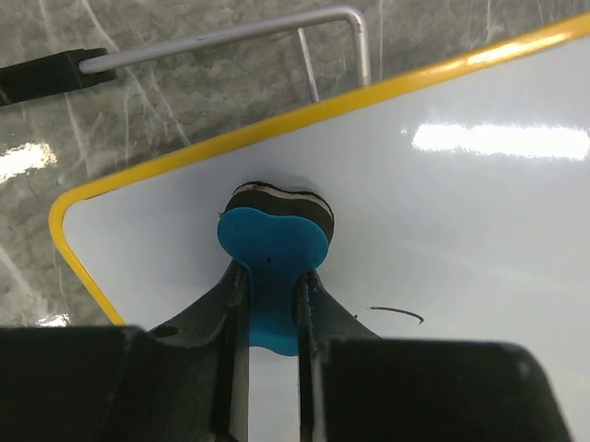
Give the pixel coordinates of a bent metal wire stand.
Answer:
(231, 31)

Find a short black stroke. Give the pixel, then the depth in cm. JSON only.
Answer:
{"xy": [410, 313], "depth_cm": 17.1}

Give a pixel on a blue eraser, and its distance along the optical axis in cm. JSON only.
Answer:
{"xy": [274, 241], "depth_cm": 12.0}

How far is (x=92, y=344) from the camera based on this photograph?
34 millimetres

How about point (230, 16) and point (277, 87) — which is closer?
point (230, 16)

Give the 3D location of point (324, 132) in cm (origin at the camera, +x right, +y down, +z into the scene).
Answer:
(1.2, -3.4, 13.4)

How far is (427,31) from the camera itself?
0.873 ft

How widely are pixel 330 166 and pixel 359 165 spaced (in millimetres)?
11

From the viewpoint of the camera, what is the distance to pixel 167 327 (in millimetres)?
78

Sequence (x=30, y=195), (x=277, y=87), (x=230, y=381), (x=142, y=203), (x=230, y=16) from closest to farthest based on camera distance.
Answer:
1. (x=230, y=381)
2. (x=142, y=203)
3. (x=30, y=195)
4. (x=230, y=16)
5. (x=277, y=87)

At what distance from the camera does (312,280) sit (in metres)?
0.115

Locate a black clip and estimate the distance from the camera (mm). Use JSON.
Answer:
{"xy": [41, 77], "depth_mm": 156}

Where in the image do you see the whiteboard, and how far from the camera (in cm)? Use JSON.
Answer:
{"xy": [461, 231], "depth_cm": 15.1}

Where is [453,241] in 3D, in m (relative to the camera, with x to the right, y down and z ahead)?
(0.068, 0.008, 0.153)

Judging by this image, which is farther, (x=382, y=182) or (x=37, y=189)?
(x=37, y=189)

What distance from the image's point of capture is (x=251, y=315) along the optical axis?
102 millimetres

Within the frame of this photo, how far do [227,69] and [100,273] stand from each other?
0.128 m

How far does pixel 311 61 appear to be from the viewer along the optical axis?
8.95 inches

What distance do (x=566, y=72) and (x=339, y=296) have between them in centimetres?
12.0

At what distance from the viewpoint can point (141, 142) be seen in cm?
19.2

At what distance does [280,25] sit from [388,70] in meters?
0.088

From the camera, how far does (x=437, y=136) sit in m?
0.132
